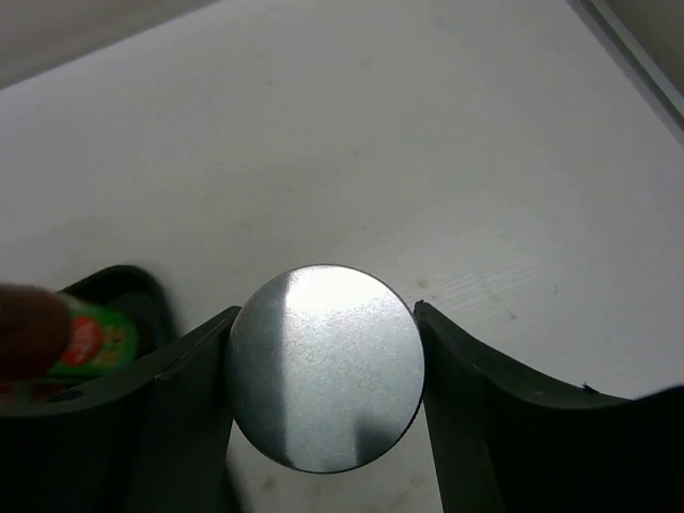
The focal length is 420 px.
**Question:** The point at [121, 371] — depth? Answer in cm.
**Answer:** approx. 8 centimetres

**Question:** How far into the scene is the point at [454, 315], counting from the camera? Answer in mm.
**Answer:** approx. 298 millimetres

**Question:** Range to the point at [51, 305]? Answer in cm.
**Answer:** approx. 23 centimetres

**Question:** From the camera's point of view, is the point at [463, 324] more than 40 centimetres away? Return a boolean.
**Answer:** false

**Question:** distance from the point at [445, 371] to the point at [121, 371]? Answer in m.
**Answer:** approx. 0.07 metres

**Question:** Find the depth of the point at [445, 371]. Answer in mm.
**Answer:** approx. 106 millimetres

